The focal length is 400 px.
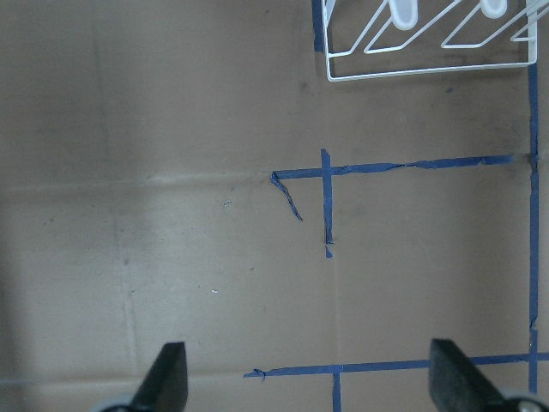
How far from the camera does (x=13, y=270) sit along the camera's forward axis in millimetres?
484

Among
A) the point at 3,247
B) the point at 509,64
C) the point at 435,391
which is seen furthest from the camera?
the point at 3,247

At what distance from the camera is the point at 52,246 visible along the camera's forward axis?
479 millimetres

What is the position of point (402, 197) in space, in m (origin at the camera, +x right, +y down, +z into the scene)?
(0.147, -0.010, 0.465)

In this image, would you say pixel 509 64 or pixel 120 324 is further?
pixel 120 324

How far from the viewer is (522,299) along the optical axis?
475mm

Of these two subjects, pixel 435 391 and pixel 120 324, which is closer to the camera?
pixel 435 391

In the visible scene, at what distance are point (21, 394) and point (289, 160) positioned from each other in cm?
44.9

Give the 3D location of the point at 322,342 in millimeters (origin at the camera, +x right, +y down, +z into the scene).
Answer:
(56, 166, 486)

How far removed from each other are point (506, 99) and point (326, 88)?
204 mm

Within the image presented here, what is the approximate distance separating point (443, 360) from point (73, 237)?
45.6 centimetres

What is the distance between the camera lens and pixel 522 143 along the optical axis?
0.46 meters

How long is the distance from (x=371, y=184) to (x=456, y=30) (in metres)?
0.19

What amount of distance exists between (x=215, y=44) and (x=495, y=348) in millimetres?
489

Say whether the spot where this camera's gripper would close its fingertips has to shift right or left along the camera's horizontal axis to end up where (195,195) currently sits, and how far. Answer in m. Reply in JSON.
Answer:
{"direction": "left", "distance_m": 0.107}

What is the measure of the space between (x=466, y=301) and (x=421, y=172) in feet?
0.54

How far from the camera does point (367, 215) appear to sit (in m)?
0.47

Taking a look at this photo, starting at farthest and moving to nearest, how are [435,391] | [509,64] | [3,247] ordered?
[3,247], [509,64], [435,391]

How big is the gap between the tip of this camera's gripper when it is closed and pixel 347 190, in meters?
0.32

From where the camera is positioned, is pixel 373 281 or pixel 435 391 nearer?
pixel 435 391

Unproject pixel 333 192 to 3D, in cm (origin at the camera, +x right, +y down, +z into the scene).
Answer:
(6.7, -1.6, 46.6)

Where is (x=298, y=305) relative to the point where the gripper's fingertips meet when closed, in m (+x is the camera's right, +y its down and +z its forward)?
(0.015, 0.062, 0.321)

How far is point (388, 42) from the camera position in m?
0.44

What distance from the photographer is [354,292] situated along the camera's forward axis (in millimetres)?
478

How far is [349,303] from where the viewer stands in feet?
1.57

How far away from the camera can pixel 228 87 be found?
0.46 m

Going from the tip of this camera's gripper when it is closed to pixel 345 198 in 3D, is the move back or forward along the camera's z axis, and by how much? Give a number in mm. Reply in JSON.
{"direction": "forward", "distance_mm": 306}
